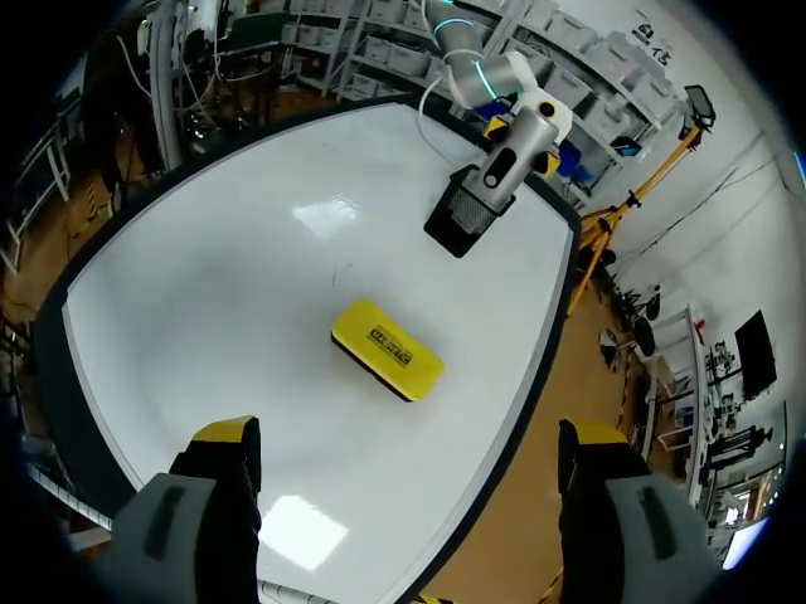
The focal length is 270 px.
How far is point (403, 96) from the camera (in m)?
0.61
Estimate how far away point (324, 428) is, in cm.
21.8
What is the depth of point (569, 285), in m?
0.45
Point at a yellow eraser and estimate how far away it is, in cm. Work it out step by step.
Pixel: (368, 334)
Endpoints: (343, 313), (431, 388)
Apparent span = √((431 − 343)² + (388 − 313)²) = 116 px
Physical span ≈ 10.8 cm
Depth = focal length × physical span ÷ apparent span = 270 × 10.8 ÷ 116 = 25.1 cm
